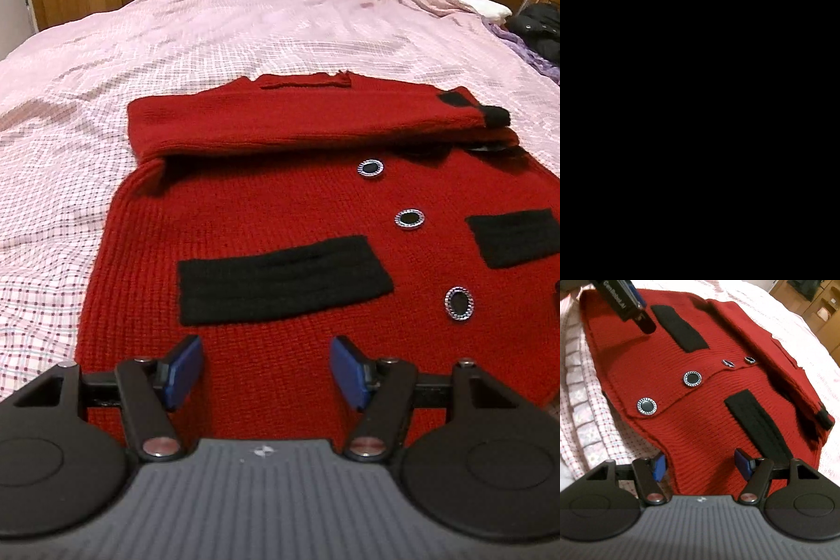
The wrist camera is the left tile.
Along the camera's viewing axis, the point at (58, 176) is 29 centimeters out.
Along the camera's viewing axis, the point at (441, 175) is 28 centimeters out.
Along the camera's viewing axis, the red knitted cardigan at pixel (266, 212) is 25 centimeters out.
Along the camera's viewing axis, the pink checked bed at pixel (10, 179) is 29 centimeters out.
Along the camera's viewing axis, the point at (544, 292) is 21 centimeters out.
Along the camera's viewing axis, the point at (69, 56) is 57 centimeters out.
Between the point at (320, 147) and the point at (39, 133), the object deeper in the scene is the point at (39, 133).
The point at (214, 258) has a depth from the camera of 21 centimeters.
